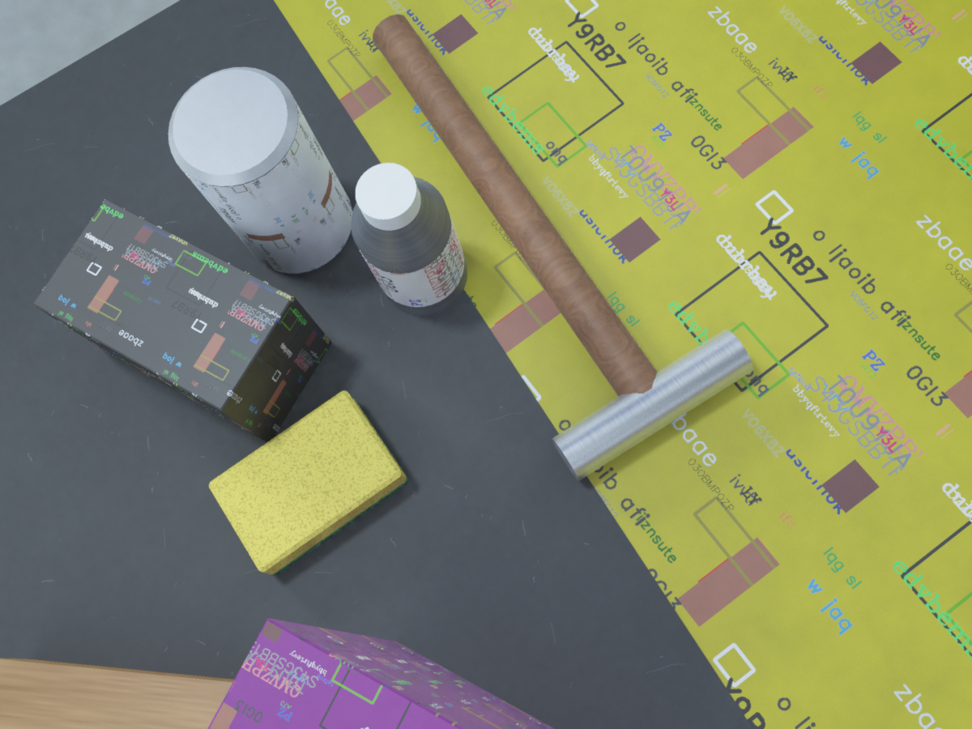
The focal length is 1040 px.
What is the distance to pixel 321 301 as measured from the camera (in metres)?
0.61

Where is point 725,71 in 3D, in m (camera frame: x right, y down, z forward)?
(0.143, -0.175, 0.622)

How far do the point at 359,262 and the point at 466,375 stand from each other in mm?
96

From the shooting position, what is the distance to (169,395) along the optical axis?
0.60m

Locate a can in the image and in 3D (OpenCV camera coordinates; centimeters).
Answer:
(262, 168), at (-10.8, -9.4, 50.1)

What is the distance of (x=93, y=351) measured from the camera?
61.6 centimetres

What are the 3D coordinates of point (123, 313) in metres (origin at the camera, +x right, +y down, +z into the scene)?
(-0.187, -0.026, 0.535)

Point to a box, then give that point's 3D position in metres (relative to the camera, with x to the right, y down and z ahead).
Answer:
[186,319], at (-0.153, -0.023, 0.530)

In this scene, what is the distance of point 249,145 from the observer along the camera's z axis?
503 mm

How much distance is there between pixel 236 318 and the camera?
0.53 meters

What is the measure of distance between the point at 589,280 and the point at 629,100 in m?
0.13

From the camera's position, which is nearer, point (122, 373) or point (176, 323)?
point (176, 323)

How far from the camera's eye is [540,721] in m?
0.52

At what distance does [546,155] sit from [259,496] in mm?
259

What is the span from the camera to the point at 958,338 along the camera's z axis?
56.0 cm

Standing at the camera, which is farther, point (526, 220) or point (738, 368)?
point (526, 220)

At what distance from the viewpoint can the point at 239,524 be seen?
0.55 m

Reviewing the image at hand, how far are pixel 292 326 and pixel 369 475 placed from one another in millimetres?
88

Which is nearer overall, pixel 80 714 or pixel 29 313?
pixel 80 714
